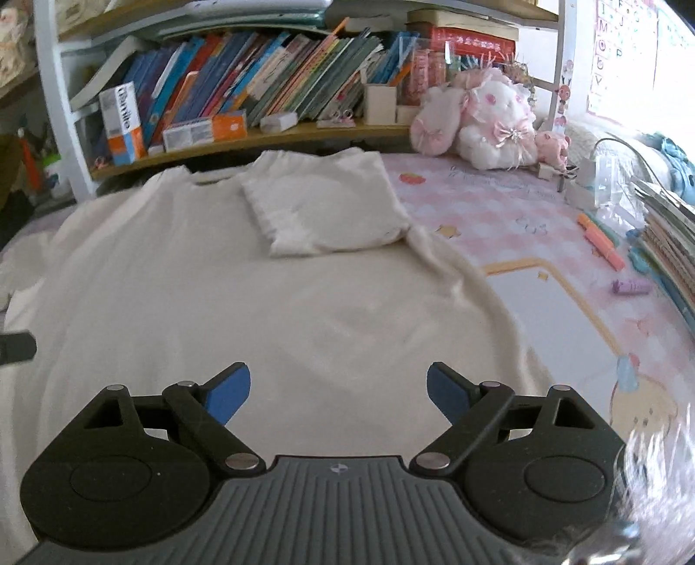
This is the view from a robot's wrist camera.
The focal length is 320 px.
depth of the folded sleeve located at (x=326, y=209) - 0.35m
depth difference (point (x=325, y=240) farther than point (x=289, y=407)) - 0.12m
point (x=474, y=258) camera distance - 0.29m
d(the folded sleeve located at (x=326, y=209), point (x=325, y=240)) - 0.06m
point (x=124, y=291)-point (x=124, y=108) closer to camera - Point (x=124, y=291)
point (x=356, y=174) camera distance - 0.40m
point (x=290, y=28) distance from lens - 0.41m
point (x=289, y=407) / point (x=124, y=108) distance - 0.53m
